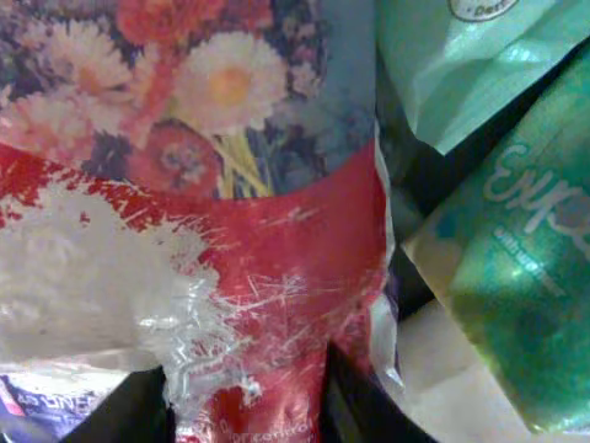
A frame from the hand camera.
Q: how far from the teal packet @ column 525, row 250 are the gripper tips right now
(in cm) Don't use digits.
A: Six centimetres.
